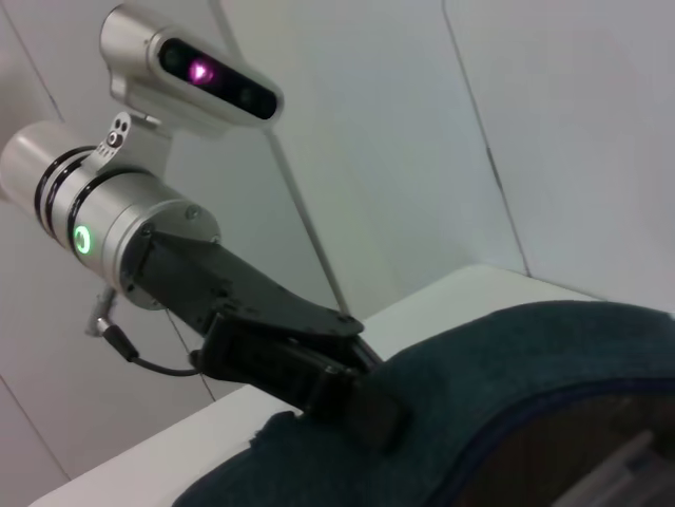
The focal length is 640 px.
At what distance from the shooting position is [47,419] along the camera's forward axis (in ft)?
4.726

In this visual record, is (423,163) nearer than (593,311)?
No

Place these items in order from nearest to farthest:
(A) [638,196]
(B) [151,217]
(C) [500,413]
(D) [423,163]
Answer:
1. (C) [500,413]
2. (B) [151,217]
3. (A) [638,196]
4. (D) [423,163]

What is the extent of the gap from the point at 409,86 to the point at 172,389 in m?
1.052

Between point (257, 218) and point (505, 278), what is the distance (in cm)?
84.3

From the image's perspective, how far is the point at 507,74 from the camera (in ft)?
1.776

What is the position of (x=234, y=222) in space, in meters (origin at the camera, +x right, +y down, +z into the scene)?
(-0.250, -0.075, 1.448)

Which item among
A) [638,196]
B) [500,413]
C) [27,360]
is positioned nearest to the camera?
[500,413]

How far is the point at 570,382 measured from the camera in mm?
213

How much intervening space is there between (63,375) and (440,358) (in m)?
1.379

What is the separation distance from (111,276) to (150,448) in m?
0.389

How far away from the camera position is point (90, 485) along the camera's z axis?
613mm

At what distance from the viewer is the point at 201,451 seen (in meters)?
0.598

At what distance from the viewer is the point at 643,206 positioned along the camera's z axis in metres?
0.476

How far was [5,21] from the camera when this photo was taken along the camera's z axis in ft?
4.197

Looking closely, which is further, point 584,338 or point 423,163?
point 423,163

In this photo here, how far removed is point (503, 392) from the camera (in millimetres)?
216

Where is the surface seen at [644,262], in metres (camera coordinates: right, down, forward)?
(0.235, 0.006, 0.506)

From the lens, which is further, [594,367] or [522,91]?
[522,91]

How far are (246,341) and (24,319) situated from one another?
131.3 centimetres

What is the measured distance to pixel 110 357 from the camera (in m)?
1.442

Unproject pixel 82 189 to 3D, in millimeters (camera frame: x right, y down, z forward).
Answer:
(-129, -32, 318)

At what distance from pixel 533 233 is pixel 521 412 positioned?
0.435 m
